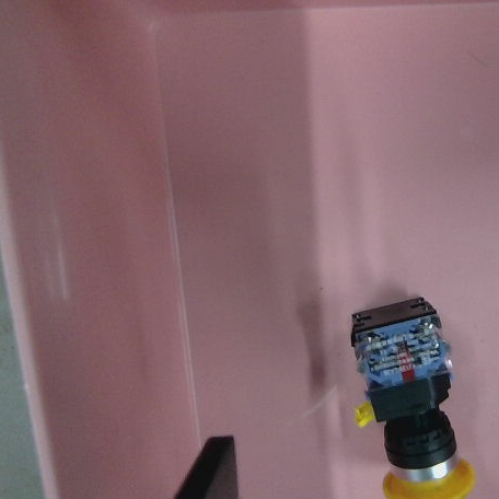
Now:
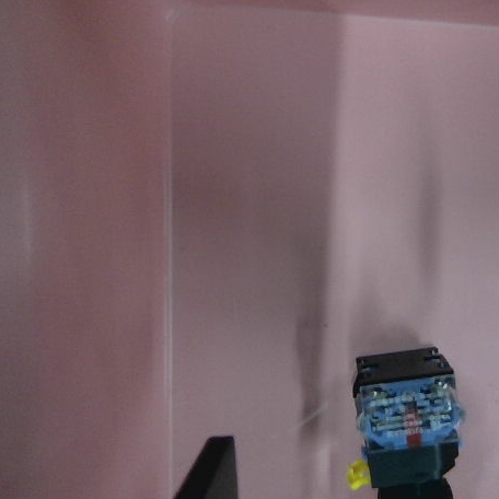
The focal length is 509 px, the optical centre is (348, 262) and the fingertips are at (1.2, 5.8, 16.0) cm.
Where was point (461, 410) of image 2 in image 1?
[447, 345]
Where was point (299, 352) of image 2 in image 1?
[302, 320]
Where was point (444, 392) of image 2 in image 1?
[431, 331]
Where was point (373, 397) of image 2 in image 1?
[369, 342]
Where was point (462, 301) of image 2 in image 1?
[440, 253]
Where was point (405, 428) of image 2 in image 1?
[399, 366]
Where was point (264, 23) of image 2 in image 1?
[234, 25]
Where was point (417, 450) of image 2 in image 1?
[412, 384]
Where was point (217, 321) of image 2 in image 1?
[225, 301]
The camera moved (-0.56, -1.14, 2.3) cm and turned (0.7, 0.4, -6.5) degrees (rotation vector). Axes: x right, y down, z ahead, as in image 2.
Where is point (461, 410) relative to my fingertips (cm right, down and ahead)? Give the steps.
In image 1: (447, 345)
Lens distortion: small
Corrected for the turn = (447, 345) rotated by (-0.7, -0.4, 6.5) degrees = (433, 362)
Shift in y = 362 - 410 = -48 px
Pixels from centre = 362 - 262 = 100 px
Depth = (focal length * move down - pixels from centre * move ahead) / shift = (509 * (-1.14) - 100 * 2.3) / (-48) = (-580.26 - 230) / (-48) = -810.26 / (-48) = 16.9 cm
Right of the camera = (x - centre x) * depth / focal length = (461 - 348) * 16.9 / 509 = 3.8 cm
Down from the camera = (y - centre y) * depth / focal length = (410 - 262) * 16.9 / 509 = 4.9 cm
Offset = (right, down, depth) - fingertips = (3.8, 4.9, 16.9) - (1.2, 5.8, 16.0) = (2.6, -0.9, 0.9) cm
Is that point where the fingertips would close? maybe
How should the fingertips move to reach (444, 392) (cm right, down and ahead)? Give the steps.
In image 1: (431, 331)
Lens distortion: small
Corrected for the turn = (431, 331) rotated by (-0.7, -0.4, 6.5) degrees = (419, 346)
Shift in y = 346 - 392 = -46 px
Pixels from centre = 346 - 262 = 84 px
Depth = (focal length * move down - pixels from centre * move ahead) / shift = (509 * (-1.14) - 84 * 2.3) / (-46) = (-580.26 - 193.2) / (-46) = -773.46 / (-46) = 16.8 cm
Right of the camera = (x - centre x) * depth / focal length = (444 - 348) * 16.8 / 509 = 3.2 cm
Down from the camera = (y - centre y) * depth / focal length = (392 - 262) * 16.8 / 509 = 4.3 cm
Offset = (right, down, depth) - fingertips = (3.2, 4.3, 16.8) - (1.2, 5.8, 16.0) = (2.0, -1.5, 0.8) cm
Is that point where the fingertips would close? maybe
